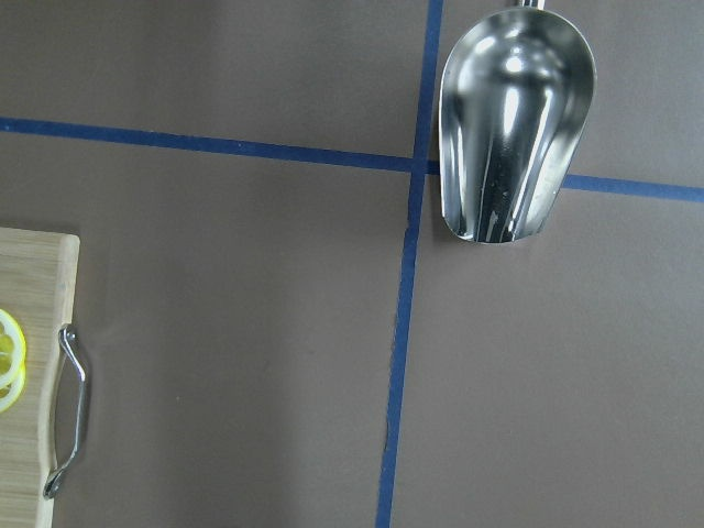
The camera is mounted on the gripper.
I want to know how far the spot at pixel x=540, y=392 is from the camera.
Answer: 35.7 cm.
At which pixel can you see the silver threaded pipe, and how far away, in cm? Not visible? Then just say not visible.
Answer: not visible
If you stretched a string from the metal scoop at x=512, y=122 straight to the spot at pixel x=393, y=256, how long would it be? Not visible? Then just say not visible.
Answer: 11.7 cm.
